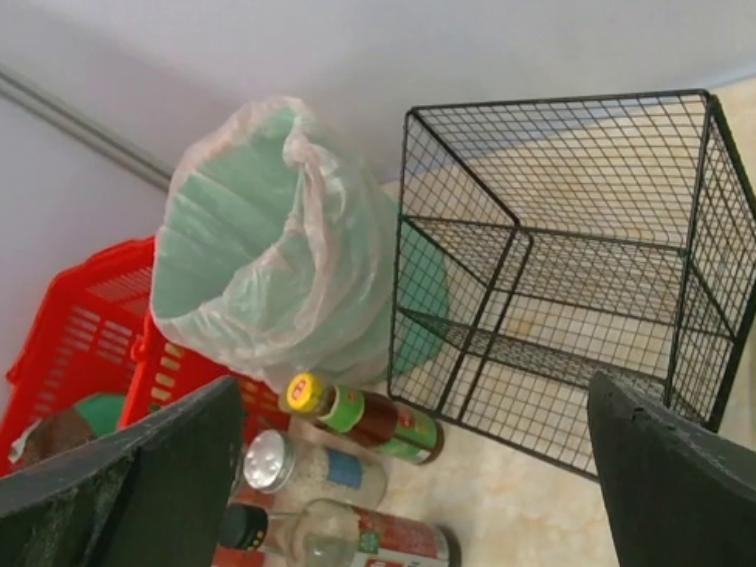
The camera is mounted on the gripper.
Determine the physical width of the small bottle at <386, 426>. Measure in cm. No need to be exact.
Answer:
Approximately 5 cm
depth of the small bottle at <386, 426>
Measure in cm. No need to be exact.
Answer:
Approximately 58 cm
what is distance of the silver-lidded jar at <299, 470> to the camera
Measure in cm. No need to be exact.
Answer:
Approximately 57 cm
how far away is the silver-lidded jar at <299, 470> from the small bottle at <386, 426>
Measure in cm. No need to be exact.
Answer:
Approximately 9 cm
